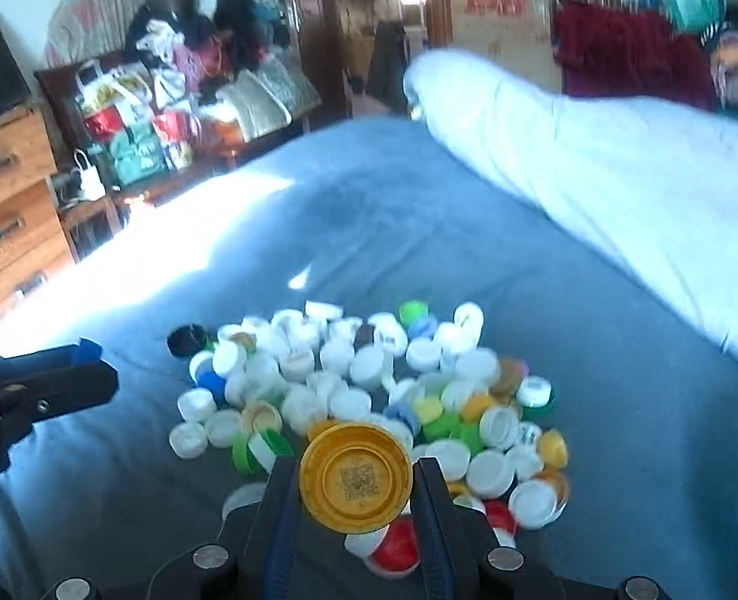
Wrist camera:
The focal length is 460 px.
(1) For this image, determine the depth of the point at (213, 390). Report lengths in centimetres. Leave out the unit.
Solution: 37.1
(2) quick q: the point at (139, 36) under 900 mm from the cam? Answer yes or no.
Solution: no
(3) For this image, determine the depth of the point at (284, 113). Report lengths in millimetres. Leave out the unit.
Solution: 1832
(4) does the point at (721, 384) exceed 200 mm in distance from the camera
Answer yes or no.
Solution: yes
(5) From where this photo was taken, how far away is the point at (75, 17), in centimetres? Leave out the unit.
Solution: 125.3
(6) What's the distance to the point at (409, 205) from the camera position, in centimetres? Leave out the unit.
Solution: 75.6
